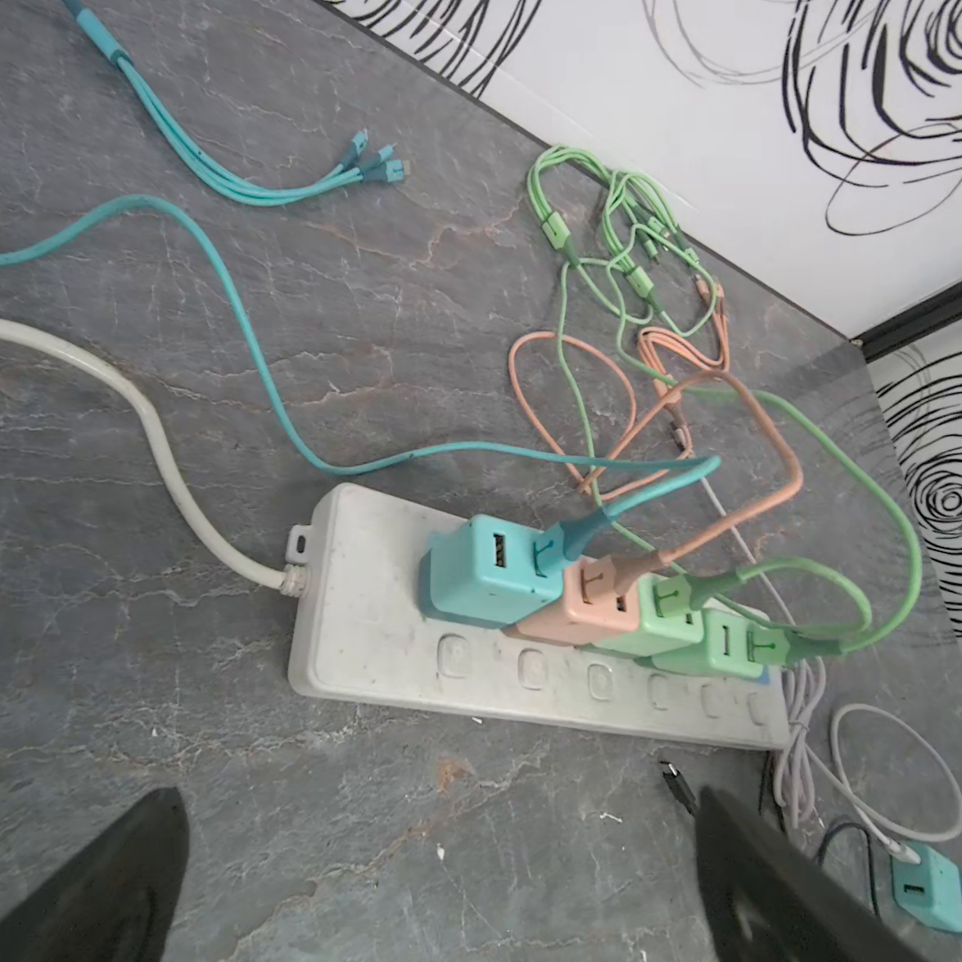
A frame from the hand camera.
In the gripper's forward direction, the gap from the tips to the small power strip @ (373,652) measures 101 mm.
The lateral offset of the small power strip @ (373,652) from the gripper fingertips is 26 mm to the left.
